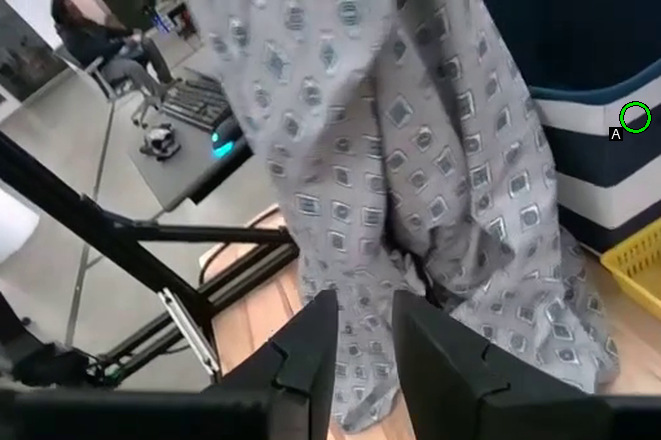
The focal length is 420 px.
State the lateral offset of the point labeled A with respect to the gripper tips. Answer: 21.6 centimeters right
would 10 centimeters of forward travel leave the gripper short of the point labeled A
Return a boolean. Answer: True
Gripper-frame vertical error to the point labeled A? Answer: 2.9 centimeters up
